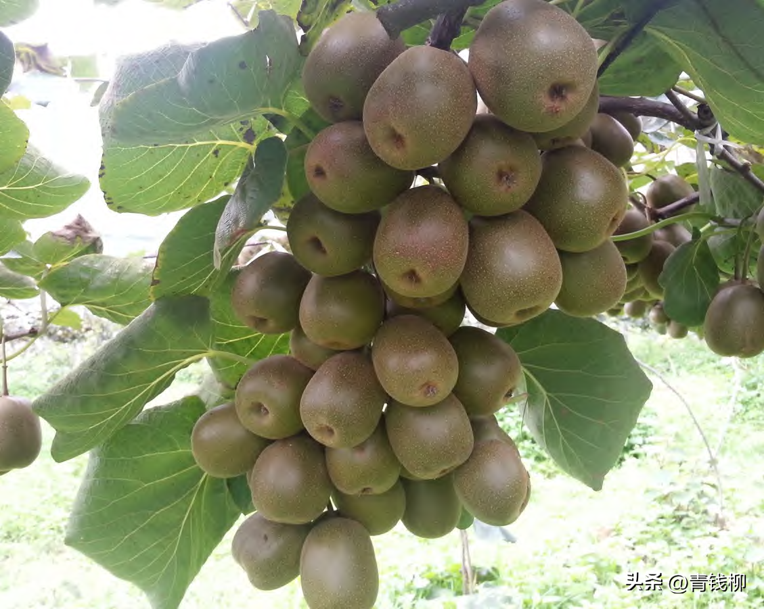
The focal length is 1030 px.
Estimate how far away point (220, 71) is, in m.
0.50
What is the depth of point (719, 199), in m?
0.79
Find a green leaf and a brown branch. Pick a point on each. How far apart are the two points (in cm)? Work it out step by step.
Green leaf: at (214, 87), depth ≈ 50.7 cm
Brown branch: at (676, 207), depth ≈ 83.7 cm
Gap across the image ≈ 32.2 cm
Depth gap = 83.7 − 50.7 = 33.0 cm
Total distance = √(gap across the image² + depth gap²) = √(32.2² + 33.0²) = 46.1 cm
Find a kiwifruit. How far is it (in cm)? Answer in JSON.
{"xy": [420, 108], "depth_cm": 46.0}
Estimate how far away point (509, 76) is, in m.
0.46
